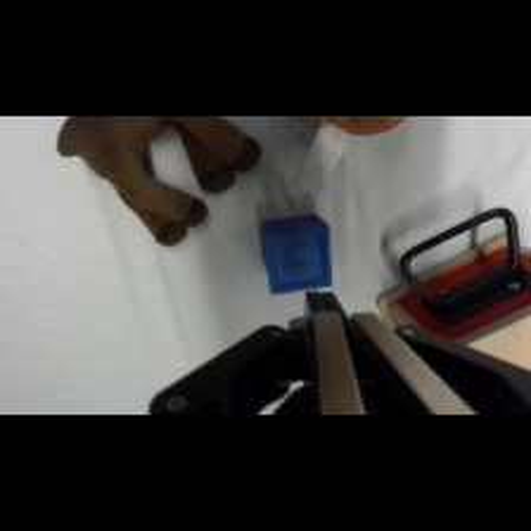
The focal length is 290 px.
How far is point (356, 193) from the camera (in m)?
0.281
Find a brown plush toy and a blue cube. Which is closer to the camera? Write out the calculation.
Brown plush toy: at (129, 164), depth ~ 22.0 cm
Blue cube: at (295, 254), depth ~ 24.8 cm
Depths: 22.0 < 24.8
Answer: brown plush toy
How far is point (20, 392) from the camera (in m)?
0.336
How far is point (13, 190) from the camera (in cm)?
26.2
